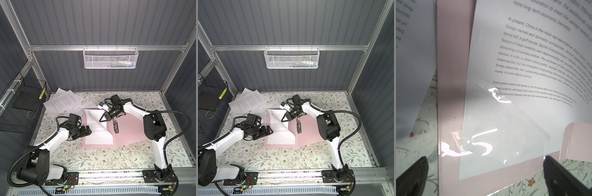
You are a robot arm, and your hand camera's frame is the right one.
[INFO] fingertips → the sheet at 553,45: 14.9 centimeters.
